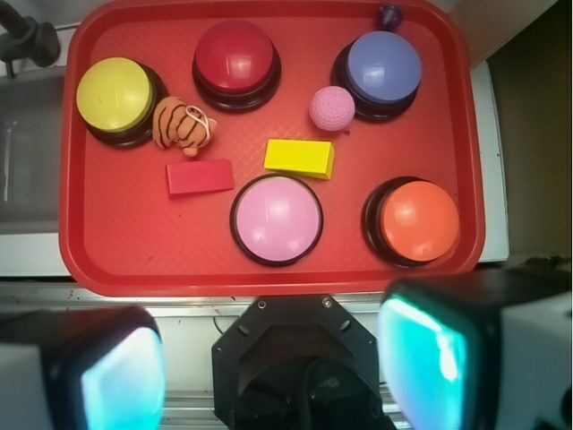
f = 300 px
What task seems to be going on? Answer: Possibly pressing buttons or picking up objects
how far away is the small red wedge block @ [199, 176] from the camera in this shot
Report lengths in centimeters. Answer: Estimated at 29.2 centimeters.
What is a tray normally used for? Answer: Holding or carrying things
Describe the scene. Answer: A wrist camera looks down at a red tray holding several colourful dome-shaped buttons with black bases, two small blocks, a tiger-striped toy and a textured pink ball. The gripper's dark parts, with bluish glowing surfaces, are at the bottom of the view. Part of a sink and a tap can be seen at the left.
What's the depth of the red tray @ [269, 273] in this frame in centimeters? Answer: About 29.5 centimeters.
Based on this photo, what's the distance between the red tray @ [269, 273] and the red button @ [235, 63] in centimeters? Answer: About 20.4 centimeters apart.
